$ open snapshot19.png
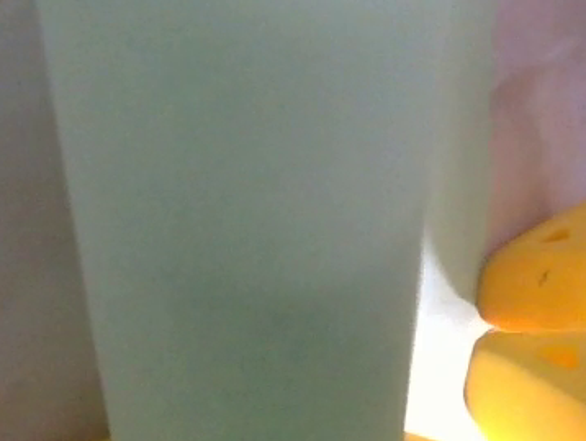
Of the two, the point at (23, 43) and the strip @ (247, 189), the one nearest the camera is the strip @ (247, 189).
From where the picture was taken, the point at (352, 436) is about 6.0cm away.
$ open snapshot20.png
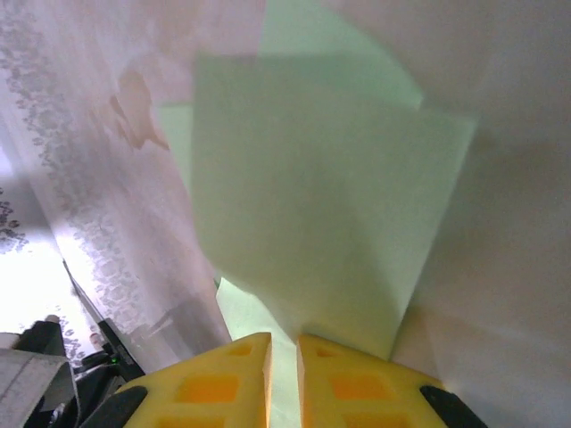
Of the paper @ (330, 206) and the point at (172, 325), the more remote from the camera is the point at (172, 325).
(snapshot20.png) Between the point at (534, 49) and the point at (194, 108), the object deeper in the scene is the point at (194, 108).
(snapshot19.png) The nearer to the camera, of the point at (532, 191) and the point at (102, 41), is the point at (102, 41).
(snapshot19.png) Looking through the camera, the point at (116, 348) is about 5.6cm away.
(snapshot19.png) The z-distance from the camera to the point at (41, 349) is 8.0cm.
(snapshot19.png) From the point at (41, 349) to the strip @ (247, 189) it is 4.6cm.
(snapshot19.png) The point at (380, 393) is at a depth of 6.1cm.
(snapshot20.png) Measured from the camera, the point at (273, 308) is 9.4cm away.
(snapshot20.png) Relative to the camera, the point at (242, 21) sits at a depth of 6.7cm.
